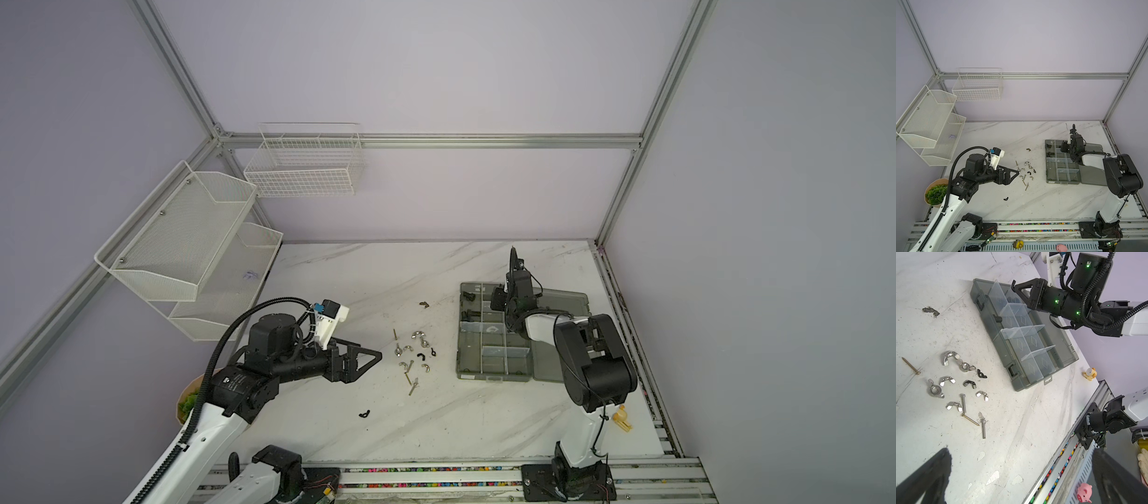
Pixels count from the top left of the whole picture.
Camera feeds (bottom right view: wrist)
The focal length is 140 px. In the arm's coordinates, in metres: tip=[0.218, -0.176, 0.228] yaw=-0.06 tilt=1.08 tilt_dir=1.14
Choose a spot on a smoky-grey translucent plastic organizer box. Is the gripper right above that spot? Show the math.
Smoky-grey translucent plastic organizer box: pixel (1000, 343)
Going straight down, the gripper lands at: (952, 459)
Error right in the image ≈ 0.054 m
Error up in the image ≈ 0.243 m
Image right, in the arm's axes = (cos(yaw), sin(yaw)) = (cos(-0.06), sin(-0.06)) = (0.998, -0.060)
Image up, in the arm's axes = (-sin(yaw), cos(yaw)) = (0.060, 0.998)
Move = error right × image right + error up × image up = 0.054 × (0.998, -0.060) + 0.243 × (0.060, 0.998) = (0.068, 0.239) m
Goal = tip + move = (0.218, -0.176) + (0.068, 0.239) = (0.286, 0.063) m
Distance to move = √(0.068² + 0.239²) = 0.248 m
Lined up (within 0.02 m)? 0.248 ≥ 0.02, so no
